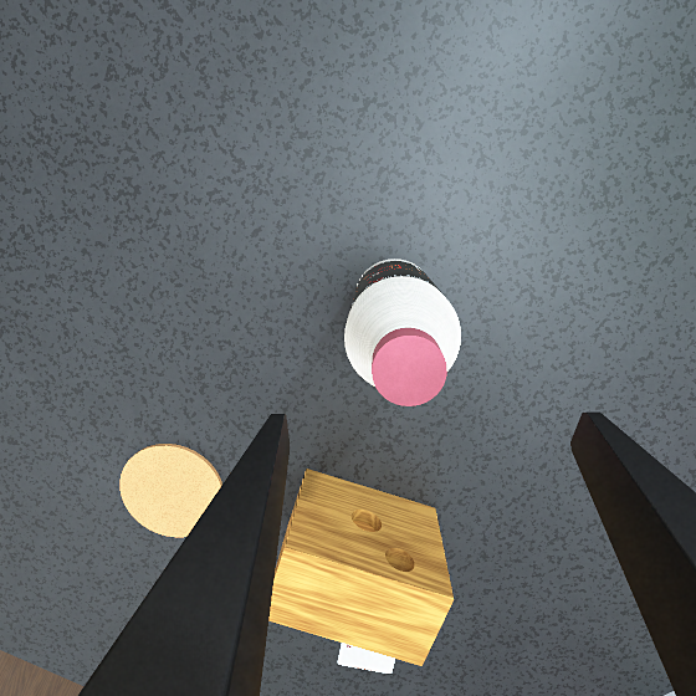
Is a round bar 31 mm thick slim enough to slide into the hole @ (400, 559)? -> no
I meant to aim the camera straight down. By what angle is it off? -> 17°
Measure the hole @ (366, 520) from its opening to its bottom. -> 11 mm
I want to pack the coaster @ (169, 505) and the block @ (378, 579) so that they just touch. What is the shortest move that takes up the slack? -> 60 mm
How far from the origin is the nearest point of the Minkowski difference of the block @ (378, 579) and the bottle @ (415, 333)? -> 131 mm
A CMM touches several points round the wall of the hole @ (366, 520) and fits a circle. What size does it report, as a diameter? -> 24 mm
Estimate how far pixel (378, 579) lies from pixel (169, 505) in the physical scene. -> 205 mm
